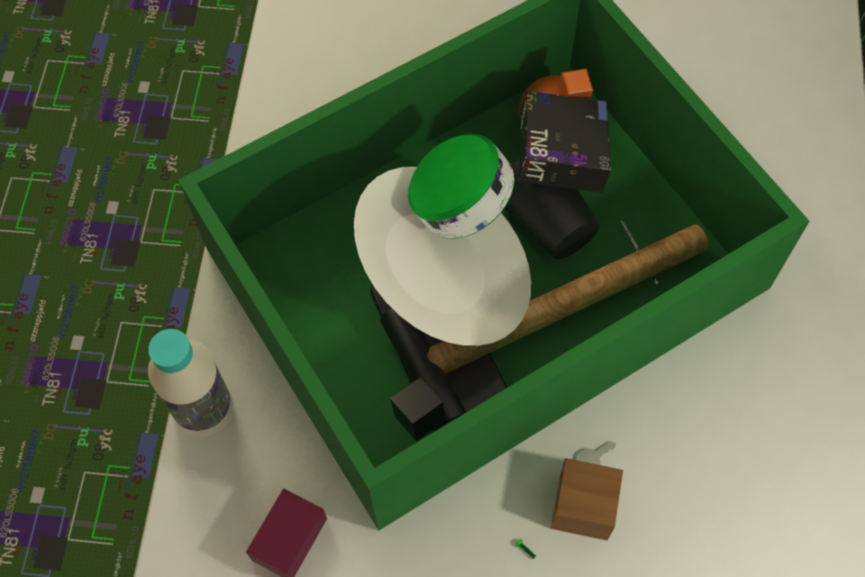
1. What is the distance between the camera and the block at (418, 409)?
About 86.6 centimetres
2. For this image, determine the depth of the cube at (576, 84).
About 97.5 centimetres
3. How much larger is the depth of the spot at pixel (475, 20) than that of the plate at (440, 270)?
About 18.9 centimetres
